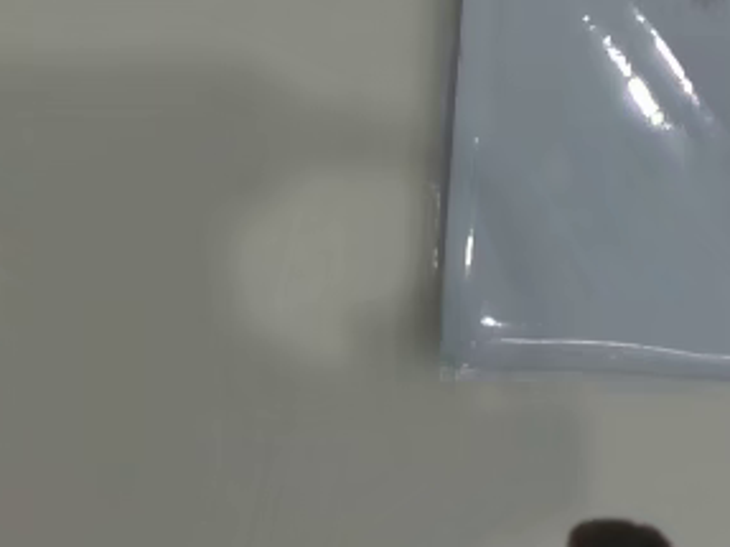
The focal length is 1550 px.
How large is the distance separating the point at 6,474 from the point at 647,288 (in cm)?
13.9

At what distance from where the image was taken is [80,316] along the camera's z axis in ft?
1.034

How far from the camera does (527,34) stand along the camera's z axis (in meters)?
0.329

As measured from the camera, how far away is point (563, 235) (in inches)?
13.04

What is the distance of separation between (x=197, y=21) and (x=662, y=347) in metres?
0.120

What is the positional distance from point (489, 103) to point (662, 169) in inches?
1.59

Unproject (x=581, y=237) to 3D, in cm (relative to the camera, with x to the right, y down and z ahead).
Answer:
(4.6, -0.8, 33.2)

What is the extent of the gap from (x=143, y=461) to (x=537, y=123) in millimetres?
109

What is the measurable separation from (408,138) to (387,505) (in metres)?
0.077

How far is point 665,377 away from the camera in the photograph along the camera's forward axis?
0.336 meters

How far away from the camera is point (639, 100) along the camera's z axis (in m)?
0.333

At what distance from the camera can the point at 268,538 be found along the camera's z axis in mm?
322

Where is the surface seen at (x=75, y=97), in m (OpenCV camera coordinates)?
(-0.058, -0.035, 0.315)

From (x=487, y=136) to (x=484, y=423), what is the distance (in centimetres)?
6.1

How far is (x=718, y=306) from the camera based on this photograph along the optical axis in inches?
13.27

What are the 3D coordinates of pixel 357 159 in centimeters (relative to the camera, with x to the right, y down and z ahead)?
(-0.2, -2.4, 32.4)

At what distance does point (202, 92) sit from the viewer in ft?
1.045

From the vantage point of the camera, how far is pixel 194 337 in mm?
319
